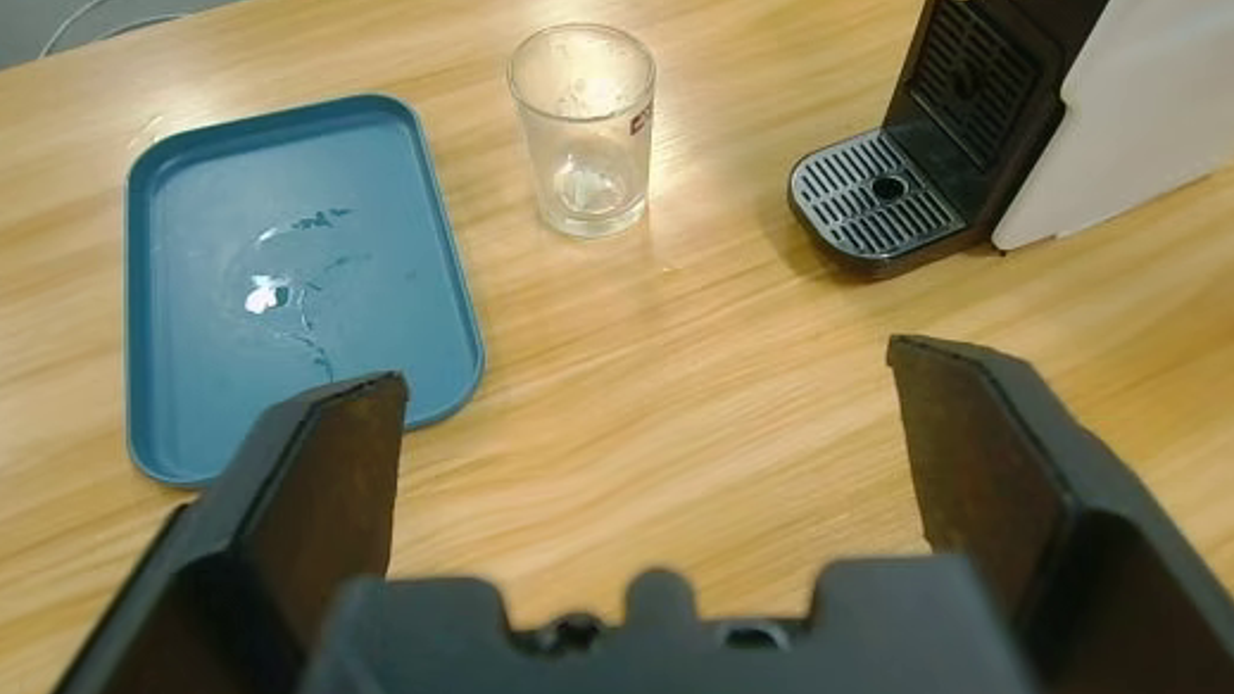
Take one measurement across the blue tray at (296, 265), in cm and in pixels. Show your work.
Physical size ≈ 17.4 cm
Edge pixels: (126, 326), (452, 238)
Size in the image = sqrt((452 - 126)^2 + (326 - 238)^2) = 338 px
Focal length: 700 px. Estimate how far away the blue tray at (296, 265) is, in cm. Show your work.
Depth = focal length * physical size / size in the image = 700 * 17.4 / 338 = 36.0 cm
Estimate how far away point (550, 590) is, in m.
0.315
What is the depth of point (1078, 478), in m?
0.078
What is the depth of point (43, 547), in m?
0.322
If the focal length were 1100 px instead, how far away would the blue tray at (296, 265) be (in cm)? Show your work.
Depth = focal length * physical size / size in the image = 1100 * 17.4 / 338 = 56.6 cm
